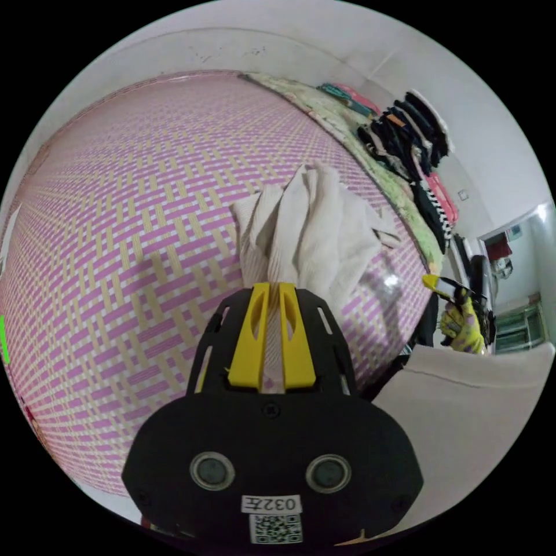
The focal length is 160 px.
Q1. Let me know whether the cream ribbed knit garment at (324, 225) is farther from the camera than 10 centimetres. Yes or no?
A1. Yes.

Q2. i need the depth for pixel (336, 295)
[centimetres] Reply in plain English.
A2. The depth of pixel (336, 295) is 19.1 centimetres.

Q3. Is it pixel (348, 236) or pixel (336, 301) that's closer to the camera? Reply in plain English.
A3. Of pixel (348, 236) and pixel (336, 301), nearest the camera position is pixel (336, 301).

